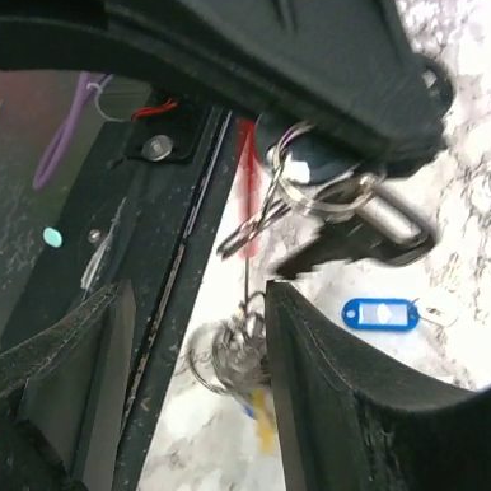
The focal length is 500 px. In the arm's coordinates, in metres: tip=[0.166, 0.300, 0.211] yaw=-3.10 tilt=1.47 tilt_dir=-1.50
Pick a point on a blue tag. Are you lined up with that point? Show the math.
Blue tag: pixel (363, 314)
Where the gripper would land if it went straight down: (283, 435)
Offset right in the image ≈ 0.060 m
Offset up in the image ≈ 0.073 m
Image right, in the arm's axes = (cos(yaw), sin(yaw)) = (cos(-3.10), sin(-3.10)) = (-0.999, -0.042)
Image up, in the arm's axes = (-sin(yaw), cos(yaw)) = (0.042, -0.999)
Move = offset right * image right + offset up * image up = 0.060 * (-0.999, -0.042) + 0.073 * (0.042, -0.999) = (-0.057, -0.075) m
New position = tip + move = (0.166, 0.300) + (-0.057, -0.075) = (0.109, 0.225) m
Distance to move = sqrt((-0.057)^2 + (-0.075)^2) = 0.094 m
Lined up (within 0.02 m)? 0.094 >= 0.02, so no
